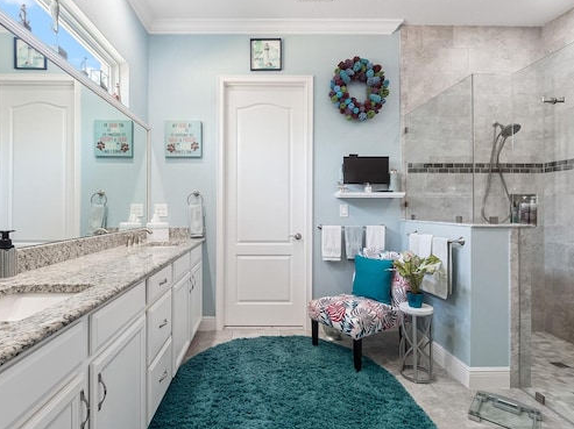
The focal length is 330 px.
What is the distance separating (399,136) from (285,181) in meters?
1.17

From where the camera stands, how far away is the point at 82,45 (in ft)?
6.32

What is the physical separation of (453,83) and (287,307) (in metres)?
2.68

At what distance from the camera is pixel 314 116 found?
3.13 metres

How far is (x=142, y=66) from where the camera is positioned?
9.50ft

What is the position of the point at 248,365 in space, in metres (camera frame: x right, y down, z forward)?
(-0.28, 1.08, 2.37)

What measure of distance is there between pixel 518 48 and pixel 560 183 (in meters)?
1.61

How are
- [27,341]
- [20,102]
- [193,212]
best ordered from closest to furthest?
[27,341] < [20,102] < [193,212]

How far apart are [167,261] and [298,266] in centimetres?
160

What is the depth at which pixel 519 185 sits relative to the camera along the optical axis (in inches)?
99.8

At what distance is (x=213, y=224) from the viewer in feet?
10.2

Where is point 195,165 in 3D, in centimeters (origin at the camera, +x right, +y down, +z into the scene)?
(-89, -47, 309)

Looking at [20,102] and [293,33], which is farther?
[293,33]

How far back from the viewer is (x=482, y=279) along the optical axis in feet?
7.25

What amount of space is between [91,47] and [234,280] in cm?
221

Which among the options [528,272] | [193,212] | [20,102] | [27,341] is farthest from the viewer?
[193,212]

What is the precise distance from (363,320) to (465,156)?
146 centimetres

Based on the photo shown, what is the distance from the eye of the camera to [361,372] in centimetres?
233

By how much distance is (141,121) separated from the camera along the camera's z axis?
111 inches

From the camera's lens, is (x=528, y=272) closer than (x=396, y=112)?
Yes

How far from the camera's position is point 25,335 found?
719 mm

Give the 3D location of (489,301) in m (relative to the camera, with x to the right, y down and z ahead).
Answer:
(1.28, 0.56, 2.21)

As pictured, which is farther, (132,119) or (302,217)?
(302,217)
